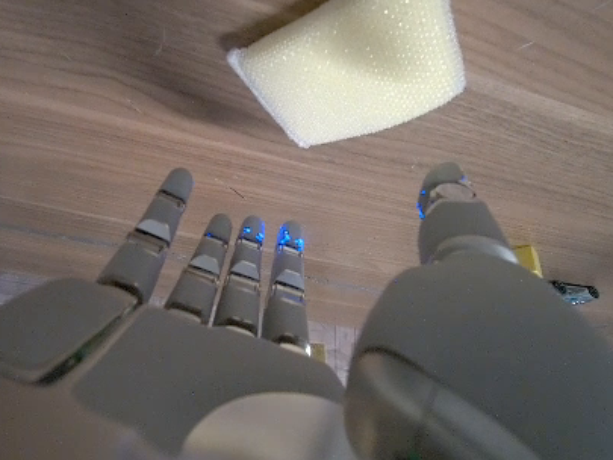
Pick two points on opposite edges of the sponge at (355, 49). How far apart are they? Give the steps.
True span ≈ 7.2 cm
Edges: (329, 2), (397, 123)
Apparent span = √((397 - 329)² + (123 - 2)²) = 139 px
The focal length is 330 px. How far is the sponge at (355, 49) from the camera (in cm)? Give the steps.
Distance = focal length × true span / apparent span = 330 × 7.2 / 139 = 17.1 cm
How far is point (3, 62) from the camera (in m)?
0.212
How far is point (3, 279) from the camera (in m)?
0.683
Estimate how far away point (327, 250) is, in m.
0.413
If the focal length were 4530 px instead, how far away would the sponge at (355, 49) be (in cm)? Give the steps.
Distance = focal length × true span / apparent span = 4530 × 7.2 / 139 = 234.6 cm
